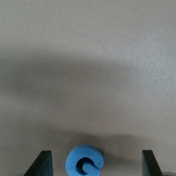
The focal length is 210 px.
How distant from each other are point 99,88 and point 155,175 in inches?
3.38

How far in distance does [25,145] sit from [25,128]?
0.052 ft

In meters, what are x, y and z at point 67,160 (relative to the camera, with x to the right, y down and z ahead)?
(-0.017, 0.061, 0.181)

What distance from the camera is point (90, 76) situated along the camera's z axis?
18.0 cm

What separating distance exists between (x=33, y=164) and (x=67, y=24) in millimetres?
111

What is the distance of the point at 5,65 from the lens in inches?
7.26

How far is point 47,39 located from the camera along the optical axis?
180mm

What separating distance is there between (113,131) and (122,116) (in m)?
0.01

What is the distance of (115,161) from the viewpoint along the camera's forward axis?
18.5cm

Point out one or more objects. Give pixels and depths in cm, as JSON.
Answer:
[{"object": "blue letter", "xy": [83, 164], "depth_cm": 18.0}]

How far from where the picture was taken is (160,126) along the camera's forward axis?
0.18 meters

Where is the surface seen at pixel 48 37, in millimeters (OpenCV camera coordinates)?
(-33, -42, 180)

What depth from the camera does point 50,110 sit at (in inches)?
7.28

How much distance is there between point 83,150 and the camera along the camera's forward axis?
7.04 inches

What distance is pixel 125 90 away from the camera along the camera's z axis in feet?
0.59
